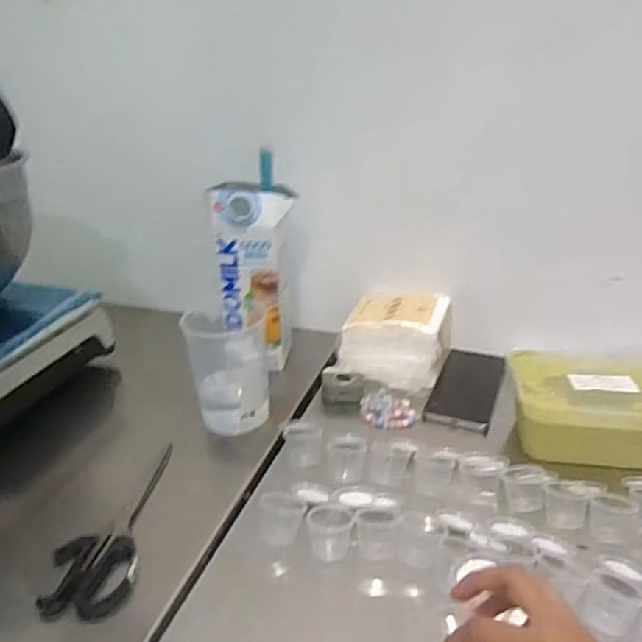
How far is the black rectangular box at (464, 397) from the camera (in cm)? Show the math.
Edge pixels: (476, 352), (453, 428)
Physical size ≈ 9.6 cm
Size in the image = √((476 - 453)² + (428 - 352)²) = 79 px
Focal length ≈ 580 px
Distance = focal length · physical size / size in the image = 580 · 9.6 / 79 = 70.5 cm
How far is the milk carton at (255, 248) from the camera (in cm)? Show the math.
Edge pixels: (259, 151), (286, 363)
Physical size ≈ 26.0 cm
Size in the image = √((286 - 259)² + (363 - 151)²) = 214 px
Distance = focal length · physical size / size in the image = 580 · 26.0 / 214 = 70.5 cm
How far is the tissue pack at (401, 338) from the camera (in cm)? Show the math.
Edge pixels: (339, 343), (449, 343)
Physical size ≈ 13.8 cm
Size in the image = 449 - 339 = 110 px
Distance = focal length · physical size / size in the image = 580 · 13.8 / 110 = 72.8 cm
